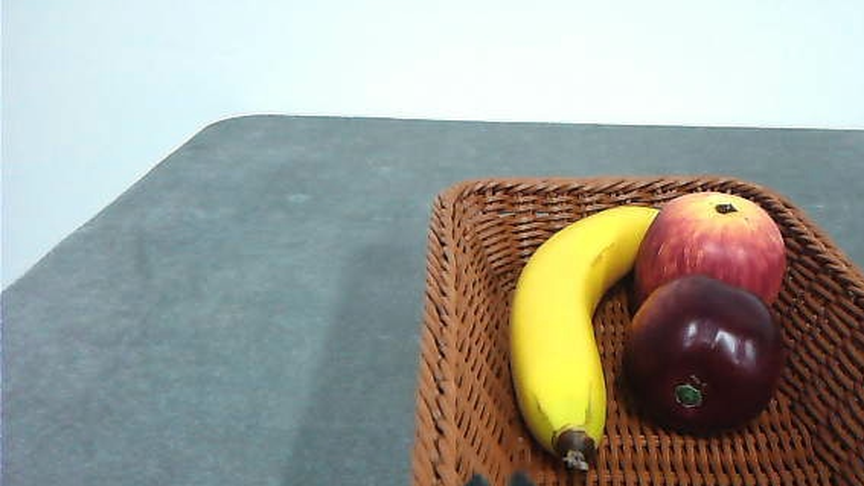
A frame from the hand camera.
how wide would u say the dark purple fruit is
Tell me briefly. Just about 0.061 m.
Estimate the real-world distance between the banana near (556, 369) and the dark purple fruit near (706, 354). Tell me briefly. Looks like 0.058 m.
